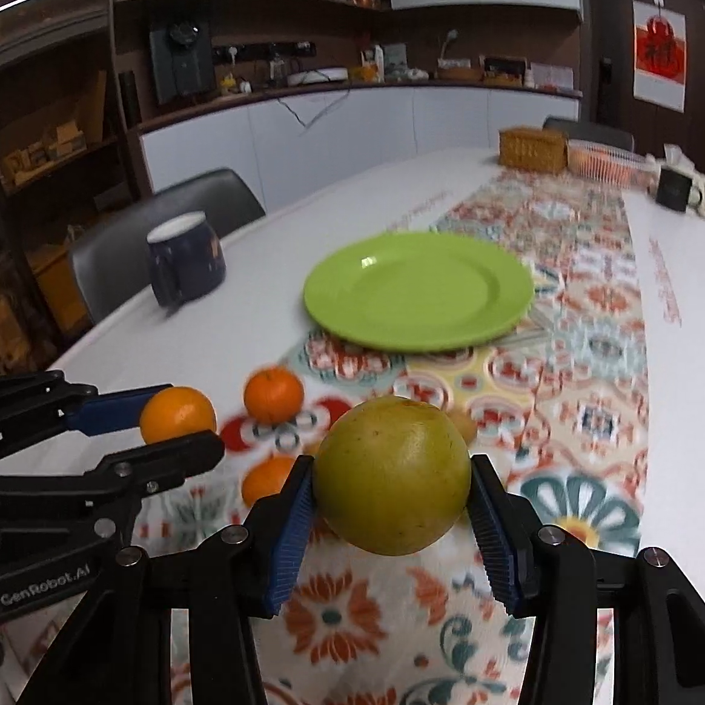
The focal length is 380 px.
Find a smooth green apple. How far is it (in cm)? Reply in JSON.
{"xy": [394, 475], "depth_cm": 9.0}
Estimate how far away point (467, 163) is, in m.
0.844
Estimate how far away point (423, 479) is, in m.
0.091
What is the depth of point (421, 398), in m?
0.261
